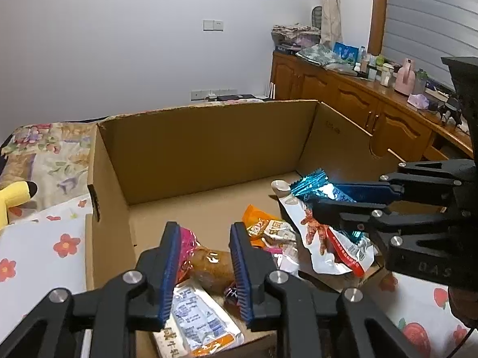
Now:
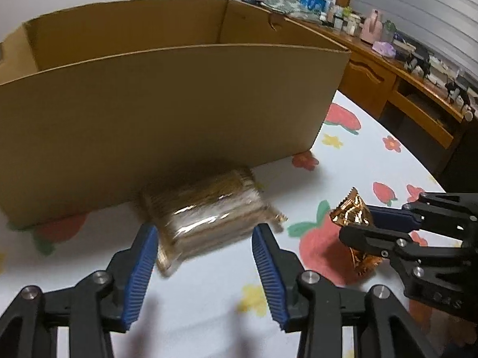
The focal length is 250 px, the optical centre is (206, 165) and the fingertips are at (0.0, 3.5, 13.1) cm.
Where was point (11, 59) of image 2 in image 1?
[103, 202]
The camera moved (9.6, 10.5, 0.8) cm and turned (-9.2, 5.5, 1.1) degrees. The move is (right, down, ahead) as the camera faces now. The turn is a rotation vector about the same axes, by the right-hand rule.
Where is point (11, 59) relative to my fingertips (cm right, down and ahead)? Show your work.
In image 1: (103, 202)
Lens distortion: too large to triangulate
Estimated depth ≈ 18.0 cm
Right of the camera ≈ -20.1 cm
Down from the camera ≈ -11.0 cm
Offset = (right, down, depth) - fingertips = (-20.1, -11.0, 18.0) - (0.0, 3.5, 13.1) = (-20.1, -14.5, 4.9) cm
Would the fingertips close on that exact spot? no
